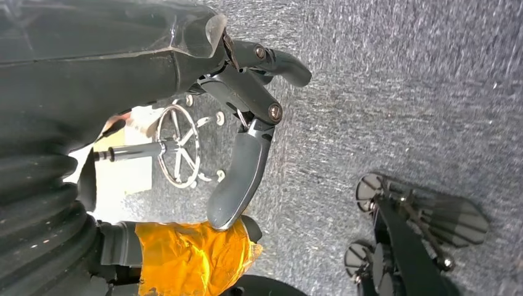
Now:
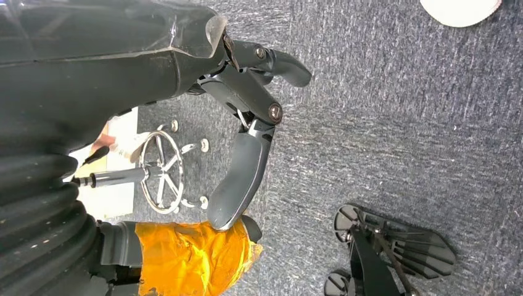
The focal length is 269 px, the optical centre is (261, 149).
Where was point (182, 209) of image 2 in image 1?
[199, 183]
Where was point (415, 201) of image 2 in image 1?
[445, 167]
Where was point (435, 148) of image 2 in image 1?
[470, 109]
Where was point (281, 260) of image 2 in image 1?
[300, 232]
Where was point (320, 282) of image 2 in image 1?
[340, 252]
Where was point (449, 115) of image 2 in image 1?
[488, 71]
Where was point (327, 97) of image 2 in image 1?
[349, 61]
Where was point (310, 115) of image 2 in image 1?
[330, 81]
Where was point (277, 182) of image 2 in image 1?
[296, 153]
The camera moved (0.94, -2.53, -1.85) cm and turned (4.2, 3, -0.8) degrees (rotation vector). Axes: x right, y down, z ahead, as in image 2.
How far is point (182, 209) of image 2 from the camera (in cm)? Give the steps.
Same point in image 1: (199, 183)
Lens distortion: small
With the camera's turn undone = (199, 183) rotated by (-4.2, -3, 0.8) degrees = (182, 203)
Disparity in y = 203 - 209 = -6 px, too small to triangulate
Depth by eye ≈ 94.0 cm
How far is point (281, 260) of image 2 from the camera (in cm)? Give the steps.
Same point in image 1: (300, 232)
Lens distortion: small
With the camera's turn undone = (300, 232) rotated by (-4.2, -3, 0.8) degrees = (285, 254)
Disparity in y = 254 - 260 = -6 px, too small to triangulate
Depth by eye ≈ 69.9 cm
